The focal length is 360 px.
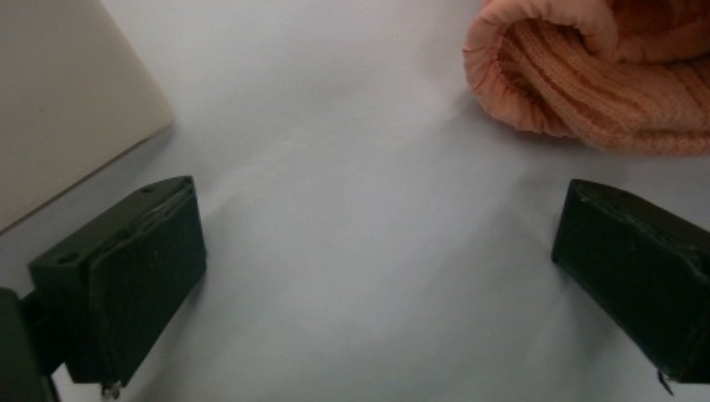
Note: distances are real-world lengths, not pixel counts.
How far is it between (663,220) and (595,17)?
4.4 centimetres

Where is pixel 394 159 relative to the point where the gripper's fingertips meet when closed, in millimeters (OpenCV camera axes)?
(1, -18, -6)

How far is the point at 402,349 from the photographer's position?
8.5 cm

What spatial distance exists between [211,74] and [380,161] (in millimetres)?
62

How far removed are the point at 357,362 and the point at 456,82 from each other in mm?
90

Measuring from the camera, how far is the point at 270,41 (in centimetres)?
12.3

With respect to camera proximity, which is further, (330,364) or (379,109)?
(379,109)

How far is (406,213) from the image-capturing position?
99 millimetres

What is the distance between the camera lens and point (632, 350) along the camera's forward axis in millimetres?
88

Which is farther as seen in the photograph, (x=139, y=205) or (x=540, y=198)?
(x=540, y=198)

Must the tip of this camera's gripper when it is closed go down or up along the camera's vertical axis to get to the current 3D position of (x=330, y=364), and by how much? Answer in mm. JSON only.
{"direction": "down", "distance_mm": 31}

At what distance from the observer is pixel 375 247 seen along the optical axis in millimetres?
95

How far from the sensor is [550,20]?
7.8cm

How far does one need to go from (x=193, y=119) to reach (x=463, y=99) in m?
0.08

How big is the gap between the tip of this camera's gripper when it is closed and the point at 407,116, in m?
0.03

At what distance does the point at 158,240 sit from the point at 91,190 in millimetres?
49

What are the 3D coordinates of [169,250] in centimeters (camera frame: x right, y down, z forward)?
(-3.5, 1.0, 7.0)

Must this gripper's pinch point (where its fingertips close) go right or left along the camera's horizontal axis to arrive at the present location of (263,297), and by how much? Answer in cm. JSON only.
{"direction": "left", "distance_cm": 3.3}

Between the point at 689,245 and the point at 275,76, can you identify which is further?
the point at 275,76

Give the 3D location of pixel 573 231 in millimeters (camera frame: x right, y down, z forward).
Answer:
(49, 7, 80)

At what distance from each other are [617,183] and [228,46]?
130 millimetres

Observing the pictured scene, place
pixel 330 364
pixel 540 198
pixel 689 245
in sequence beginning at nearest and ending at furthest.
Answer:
pixel 689 245 → pixel 330 364 → pixel 540 198

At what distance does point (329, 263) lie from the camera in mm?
93

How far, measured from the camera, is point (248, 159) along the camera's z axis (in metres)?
0.10

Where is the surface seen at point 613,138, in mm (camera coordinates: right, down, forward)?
(61, -15, 84)

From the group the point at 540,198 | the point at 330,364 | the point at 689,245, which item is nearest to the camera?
the point at 689,245

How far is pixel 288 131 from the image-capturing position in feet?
0.36
